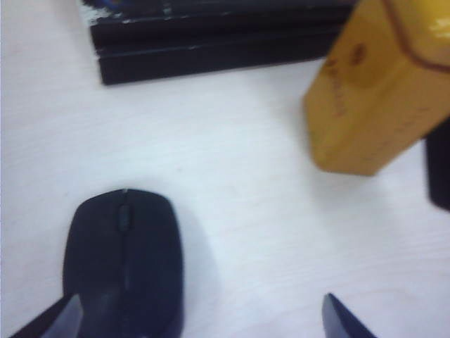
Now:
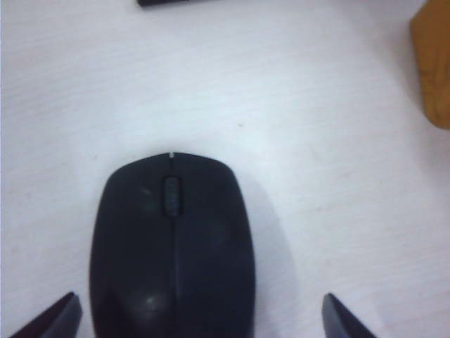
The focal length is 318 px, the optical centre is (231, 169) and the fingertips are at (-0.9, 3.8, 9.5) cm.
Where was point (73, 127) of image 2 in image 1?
[49, 172]
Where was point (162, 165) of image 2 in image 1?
[118, 197]
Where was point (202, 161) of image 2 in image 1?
[148, 194]
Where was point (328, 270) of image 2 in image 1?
[241, 272]
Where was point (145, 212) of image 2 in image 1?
[104, 229]
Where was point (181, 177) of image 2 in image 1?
[133, 205]
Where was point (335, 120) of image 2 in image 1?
[248, 166]
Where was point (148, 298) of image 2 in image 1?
[103, 296]
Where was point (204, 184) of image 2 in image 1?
[148, 209]
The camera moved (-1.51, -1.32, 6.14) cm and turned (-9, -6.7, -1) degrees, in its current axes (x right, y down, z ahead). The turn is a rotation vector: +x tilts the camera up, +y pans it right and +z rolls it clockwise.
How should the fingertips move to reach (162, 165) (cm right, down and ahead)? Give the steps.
Same point in image 1: (118, 197)
Lens distortion: small
Corrected for the turn = (118, 197) rotated by (9, 6.7, 1) degrees = (159, 145)
Shift in y = 145 - 165 = -20 px
Pixels from centre = 145 - 169 = -24 px
Depth = (focal length * move down - pixels from centre * move ahead) / shift = (318 * (-1.32) - (-24) * 6.14) / (-20) = (-419.76 - (-147.36)) / (-20) = -272.4 / (-20) = 13.6 cm
Right of the camera = (x - centre x) * depth / focal length = (162 - 231) * 13.6 / 318 = -3.0 cm
Down from the camera = (y - centre y) * depth / focal length = (165 - 169) * 13.6 / 318 = -0.2 cm
From the fingertips = (right, down, depth) - fingertips = (-3.0, -0.2, 13.6) - (-0.9, 3.8, 9.5) = (-2.1, -4.0, 4.1) cm
Would closing now pinch that exact spot? no
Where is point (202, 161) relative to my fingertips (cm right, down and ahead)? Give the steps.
Same point in image 1: (148, 194)
Lens distortion: small
Corrected for the turn = (148, 194) rotated by (9, 6.7, 1) degrees = (187, 143)
Shift in y = 143 - 161 = -18 px
Pixels from centre = 143 - 169 = -26 px
Depth = (focal length * move down - pixels from centre * move ahead) / shift = (318 * (-1.32) - (-26) * 6.14) / (-18) = (-419.76 - (-159.64)) / (-18) = -260.12 / (-18) = 14.5 cm
Right of the camera = (x - centre x) * depth / focal length = (202 - 231) * 14.5 / 318 = -1.3 cm
Down from the camera = (y - centre y) * depth / focal length = (161 - 169) * 14.5 / 318 = -0.4 cm
From the fingertips = (right, down, depth) - fingertips = (-1.3, -0.4, 14.5) - (-0.9, 3.8, 9.5) = (-0.4, -4.2, 5.0) cm
Would closing now pinch that exact spot? no
